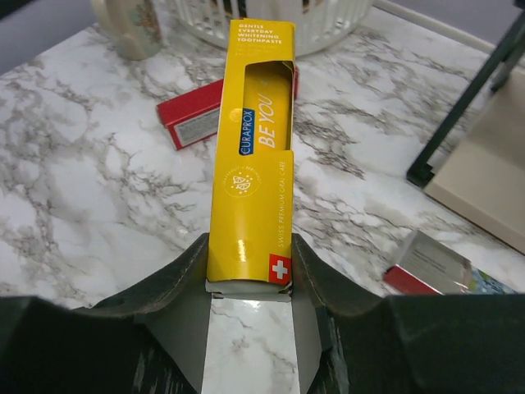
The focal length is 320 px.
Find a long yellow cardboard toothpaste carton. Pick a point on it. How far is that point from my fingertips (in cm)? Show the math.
Where the fingertips would meet: at (251, 241), depth ~ 14.9 cm
Long yellow cardboard toothpaste carton: at (249, 156), depth ~ 14.6 cm
Ahead = object depth - fingertip depth = 14.6 - 14.9 = -0.3 cm
Right of the fingertips ~ -0.1 cm
Down from the fingertips ~ -3.9 cm
Distance = sqrt(ahead**2 + right**2 + down**2) = sqrt((-0.3)**2 + (-0.1)**2 + (-3.9)**2) = 3.9 cm
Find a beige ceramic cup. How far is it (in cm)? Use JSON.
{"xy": [127, 24], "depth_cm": 45.5}
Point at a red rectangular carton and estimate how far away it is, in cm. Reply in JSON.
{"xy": [193, 123], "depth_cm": 40.1}
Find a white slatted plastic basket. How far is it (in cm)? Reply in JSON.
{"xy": [318, 28], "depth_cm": 46.9}
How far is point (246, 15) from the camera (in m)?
0.44
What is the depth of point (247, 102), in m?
0.16
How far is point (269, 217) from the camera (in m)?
0.14
